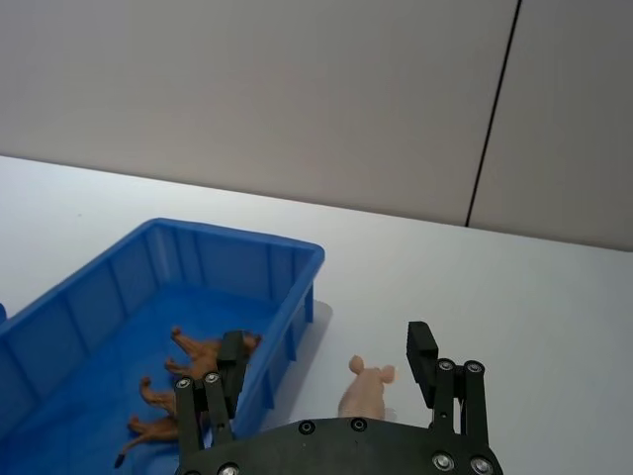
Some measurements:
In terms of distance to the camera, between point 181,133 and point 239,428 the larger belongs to point 181,133.
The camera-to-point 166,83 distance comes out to fifty-four centimetres.
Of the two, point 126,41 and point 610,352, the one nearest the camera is point 610,352.
